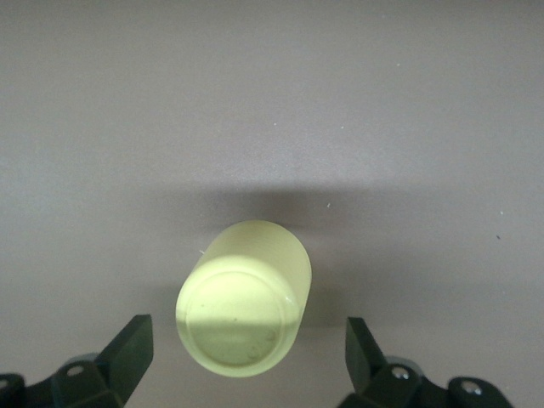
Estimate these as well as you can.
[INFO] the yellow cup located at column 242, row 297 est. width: 5.4cm
